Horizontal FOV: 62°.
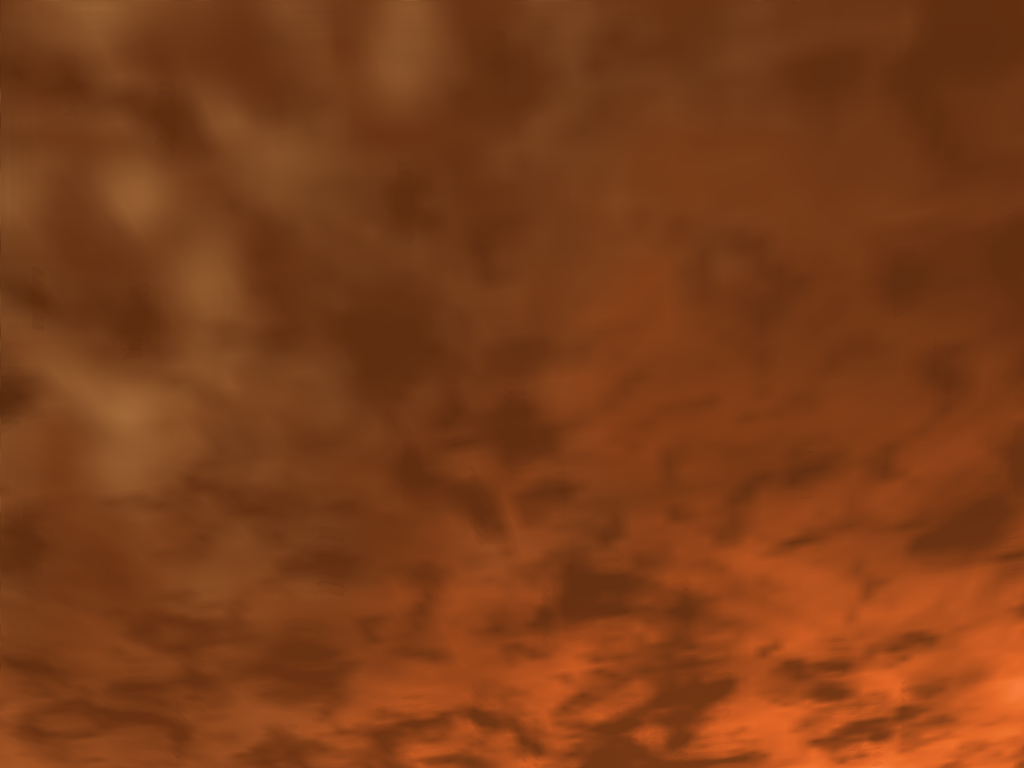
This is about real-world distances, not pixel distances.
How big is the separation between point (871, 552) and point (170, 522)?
7.92 inches

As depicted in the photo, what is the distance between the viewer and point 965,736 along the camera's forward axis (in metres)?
0.35

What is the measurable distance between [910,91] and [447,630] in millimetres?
202

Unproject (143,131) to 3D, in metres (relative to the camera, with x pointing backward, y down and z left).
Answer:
(-0.154, -0.046, 0.066)

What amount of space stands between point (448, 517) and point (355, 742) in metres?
0.14

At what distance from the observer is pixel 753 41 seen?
0.15 meters

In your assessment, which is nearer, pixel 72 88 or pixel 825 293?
pixel 72 88

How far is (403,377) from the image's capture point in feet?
0.65

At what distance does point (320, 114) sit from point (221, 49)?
0.02 metres

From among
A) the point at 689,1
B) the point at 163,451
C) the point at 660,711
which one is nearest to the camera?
the point at 689,1

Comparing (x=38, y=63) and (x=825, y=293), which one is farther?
(x=825, y=293)

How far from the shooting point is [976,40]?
0.488ft

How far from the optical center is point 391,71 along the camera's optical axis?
0.15 metres

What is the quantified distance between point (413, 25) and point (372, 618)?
7.31 inches

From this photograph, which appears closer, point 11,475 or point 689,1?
point 689,1

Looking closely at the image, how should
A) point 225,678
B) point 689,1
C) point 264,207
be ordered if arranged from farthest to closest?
point 225,678, point 264,207, point 689,1

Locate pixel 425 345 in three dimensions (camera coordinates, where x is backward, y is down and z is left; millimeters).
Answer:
(-192, -9, 19)

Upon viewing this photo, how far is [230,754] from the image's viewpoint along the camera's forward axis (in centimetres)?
33.3

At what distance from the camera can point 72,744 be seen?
1.056 ft

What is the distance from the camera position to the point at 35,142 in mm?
155

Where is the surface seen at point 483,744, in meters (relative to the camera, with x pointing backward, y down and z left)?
(-0.335, 0.141, 0.011)

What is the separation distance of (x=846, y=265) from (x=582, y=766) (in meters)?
0.25

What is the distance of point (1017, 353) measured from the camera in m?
0.20
